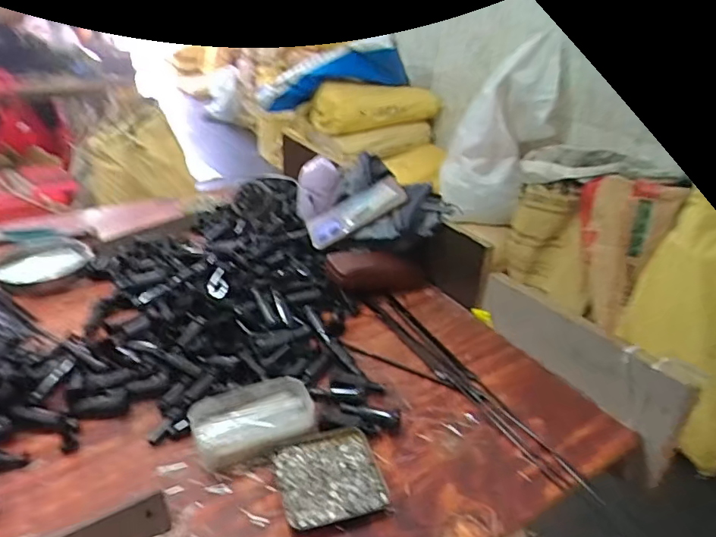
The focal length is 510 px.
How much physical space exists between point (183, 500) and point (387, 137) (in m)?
1.898

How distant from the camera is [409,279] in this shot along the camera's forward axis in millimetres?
773

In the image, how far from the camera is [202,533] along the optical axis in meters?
0.445

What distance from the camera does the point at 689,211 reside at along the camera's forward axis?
3.967 feet

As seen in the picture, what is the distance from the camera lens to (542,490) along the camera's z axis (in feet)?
1.600

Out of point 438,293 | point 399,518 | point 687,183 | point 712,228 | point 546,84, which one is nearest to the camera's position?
point 399,518

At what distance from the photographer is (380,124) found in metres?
2.156

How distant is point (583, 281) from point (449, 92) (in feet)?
3.232

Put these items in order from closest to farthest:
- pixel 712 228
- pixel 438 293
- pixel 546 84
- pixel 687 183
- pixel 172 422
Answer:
pixel 172 422, pixel 438 293, pixel 712 228, pixel 687 183, pixel 546 84

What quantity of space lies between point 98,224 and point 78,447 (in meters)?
0.519

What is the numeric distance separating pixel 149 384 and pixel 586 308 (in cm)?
123.0

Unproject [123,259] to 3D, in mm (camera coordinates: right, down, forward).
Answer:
(-355, -13, 779)

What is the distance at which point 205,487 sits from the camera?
0.482m

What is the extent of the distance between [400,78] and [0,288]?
5.615ft

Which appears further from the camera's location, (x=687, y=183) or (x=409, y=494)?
(x=687, y=183)

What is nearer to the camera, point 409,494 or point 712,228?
point 409,494

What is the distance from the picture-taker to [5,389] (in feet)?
1.698

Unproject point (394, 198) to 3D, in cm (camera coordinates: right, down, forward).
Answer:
(5.5, -10.5, 77.2)

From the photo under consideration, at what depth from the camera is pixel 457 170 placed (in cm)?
186.1

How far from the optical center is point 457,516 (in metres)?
0.466

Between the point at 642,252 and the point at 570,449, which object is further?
the point at 642,252

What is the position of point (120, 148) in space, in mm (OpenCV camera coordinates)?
(-755, -383, 1639)

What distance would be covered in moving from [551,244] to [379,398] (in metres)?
1.167
